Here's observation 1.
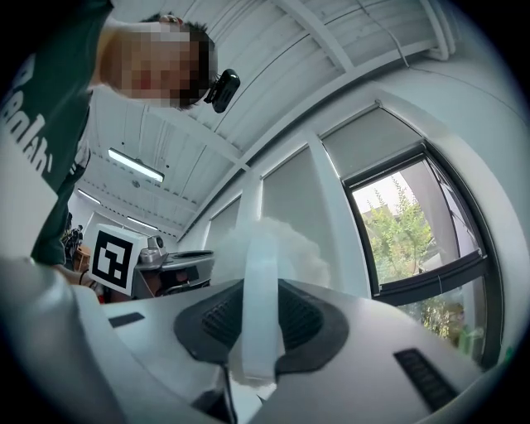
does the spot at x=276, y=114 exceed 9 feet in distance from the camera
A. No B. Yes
A
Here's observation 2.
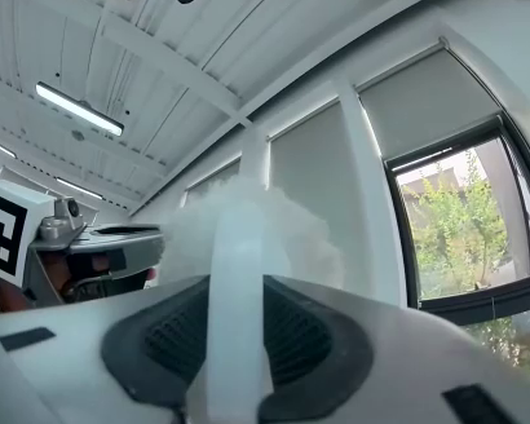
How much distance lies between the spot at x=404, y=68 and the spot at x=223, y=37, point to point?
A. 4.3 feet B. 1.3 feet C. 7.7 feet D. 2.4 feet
A
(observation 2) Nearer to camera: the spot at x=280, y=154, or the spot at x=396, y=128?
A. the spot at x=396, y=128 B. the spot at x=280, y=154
A
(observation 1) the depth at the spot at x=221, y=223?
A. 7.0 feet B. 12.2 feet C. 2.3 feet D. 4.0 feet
A
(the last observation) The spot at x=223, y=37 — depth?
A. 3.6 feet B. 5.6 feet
A
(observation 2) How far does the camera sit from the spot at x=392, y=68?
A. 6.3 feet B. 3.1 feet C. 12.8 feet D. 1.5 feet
B
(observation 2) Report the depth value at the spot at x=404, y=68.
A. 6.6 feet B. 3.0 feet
B
